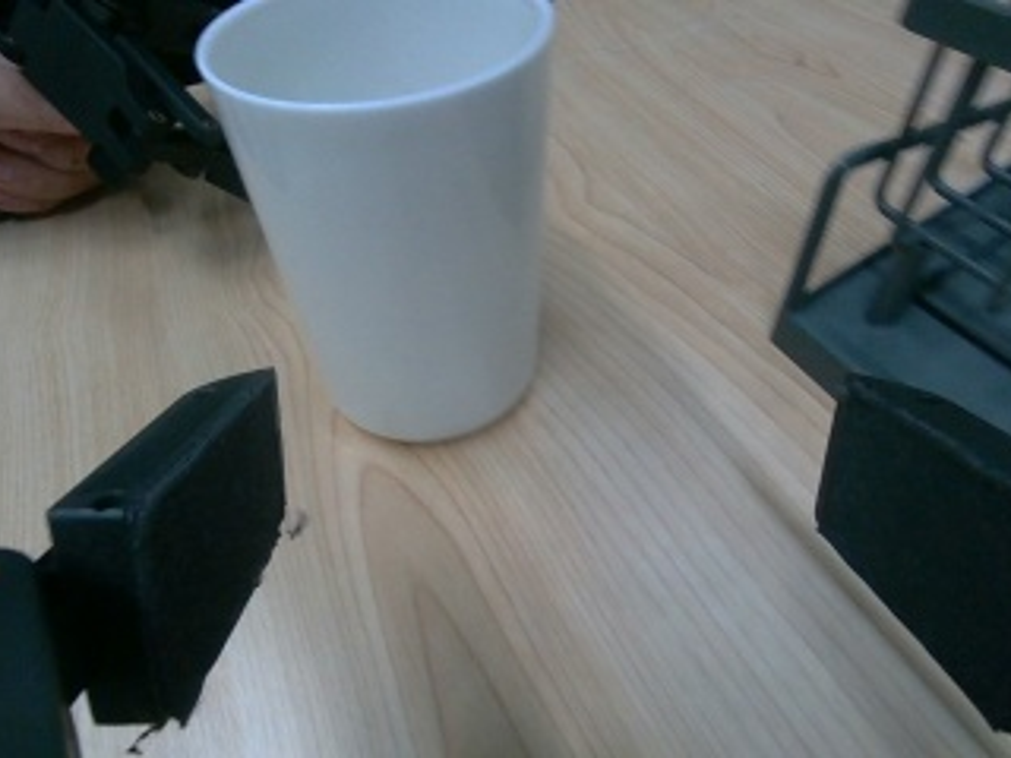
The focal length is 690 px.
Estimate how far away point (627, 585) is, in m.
0.163
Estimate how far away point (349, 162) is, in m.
0.124
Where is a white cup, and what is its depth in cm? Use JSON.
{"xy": [393, 292], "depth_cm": 15.0}
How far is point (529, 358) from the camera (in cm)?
19.3
